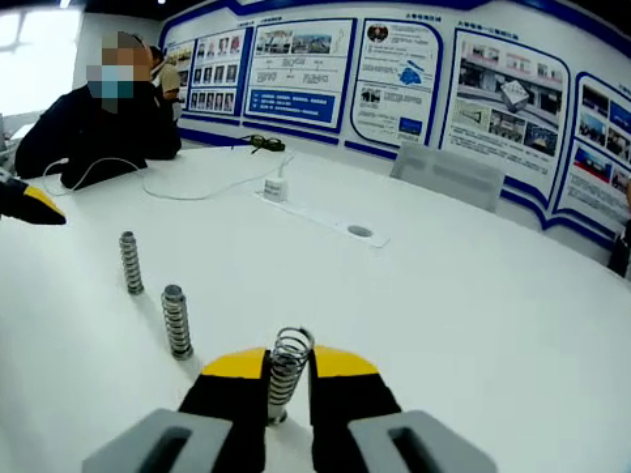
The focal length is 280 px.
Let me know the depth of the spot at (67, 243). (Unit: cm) 23.1 cm
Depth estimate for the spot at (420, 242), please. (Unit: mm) 444 mm
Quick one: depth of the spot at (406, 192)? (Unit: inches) 30.7 in
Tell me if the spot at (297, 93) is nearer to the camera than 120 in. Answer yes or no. Yes
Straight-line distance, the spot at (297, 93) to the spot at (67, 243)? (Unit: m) 2.490 m
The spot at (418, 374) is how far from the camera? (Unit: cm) 19.0 cm
